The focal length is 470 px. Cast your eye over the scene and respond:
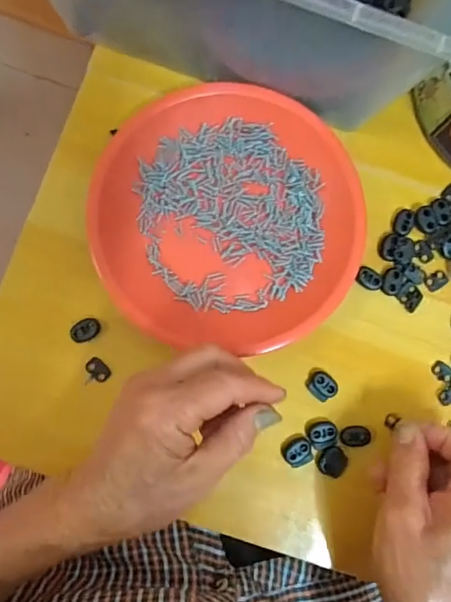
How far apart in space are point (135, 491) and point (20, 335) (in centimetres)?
15.7

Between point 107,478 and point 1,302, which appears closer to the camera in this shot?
point 107,478

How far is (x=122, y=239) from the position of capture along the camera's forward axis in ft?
1.117

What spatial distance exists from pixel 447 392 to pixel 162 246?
0.800 ft

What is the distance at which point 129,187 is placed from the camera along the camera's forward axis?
1.133 ft

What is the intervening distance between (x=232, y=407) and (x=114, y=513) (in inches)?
3.22

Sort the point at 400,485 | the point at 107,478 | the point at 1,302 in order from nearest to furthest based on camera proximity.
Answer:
the point at 107,478 → the point at 400,485 → the point at 1,302

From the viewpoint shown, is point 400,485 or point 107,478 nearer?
point 107,478

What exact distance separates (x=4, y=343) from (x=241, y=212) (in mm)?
197

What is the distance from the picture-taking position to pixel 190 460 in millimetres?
250

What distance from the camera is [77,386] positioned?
1.109 ft

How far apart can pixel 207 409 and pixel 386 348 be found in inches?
6.96

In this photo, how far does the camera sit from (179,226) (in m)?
0.355

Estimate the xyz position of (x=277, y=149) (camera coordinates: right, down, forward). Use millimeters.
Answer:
(40, -117, 360)

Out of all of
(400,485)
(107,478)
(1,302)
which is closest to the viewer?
(107,478)

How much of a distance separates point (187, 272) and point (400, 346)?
17.3cm

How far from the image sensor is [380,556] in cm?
27.8

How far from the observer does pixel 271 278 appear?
356 millimetres

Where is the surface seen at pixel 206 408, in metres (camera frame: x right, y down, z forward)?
(-0.010, 0.057, 0.250)

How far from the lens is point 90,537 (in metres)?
0.243

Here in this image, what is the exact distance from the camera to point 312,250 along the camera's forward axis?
0.357 metres

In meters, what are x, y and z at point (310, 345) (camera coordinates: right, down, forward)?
(0.065, 0.034, 0.360)
